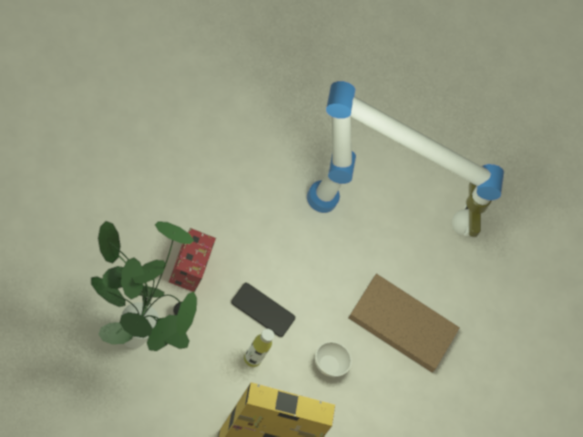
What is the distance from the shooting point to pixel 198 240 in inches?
210.12

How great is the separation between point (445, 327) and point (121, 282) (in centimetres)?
93.9

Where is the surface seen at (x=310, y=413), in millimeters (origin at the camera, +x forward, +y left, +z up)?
(4967, -42, -442)

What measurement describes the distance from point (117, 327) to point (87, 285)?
0.25m

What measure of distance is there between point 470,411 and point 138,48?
125.8 cm

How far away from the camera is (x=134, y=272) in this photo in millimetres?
4979

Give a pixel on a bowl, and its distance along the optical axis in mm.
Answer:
[332, 359], 5373 mm

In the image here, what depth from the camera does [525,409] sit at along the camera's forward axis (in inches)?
215.21

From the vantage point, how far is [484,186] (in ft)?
17.58

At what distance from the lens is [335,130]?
17.315 feet

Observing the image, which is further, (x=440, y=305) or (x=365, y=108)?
(x=440, y=305)

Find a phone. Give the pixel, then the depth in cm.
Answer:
(263, 309), 537.8 cm

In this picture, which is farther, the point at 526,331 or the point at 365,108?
the point at 526,331

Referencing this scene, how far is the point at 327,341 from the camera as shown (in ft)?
17.56

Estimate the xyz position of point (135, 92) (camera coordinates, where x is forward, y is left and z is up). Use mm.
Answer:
(5582, 397, 321)

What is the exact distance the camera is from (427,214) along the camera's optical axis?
5.66 metres

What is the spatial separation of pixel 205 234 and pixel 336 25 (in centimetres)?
82.4

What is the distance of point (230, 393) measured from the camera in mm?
5253
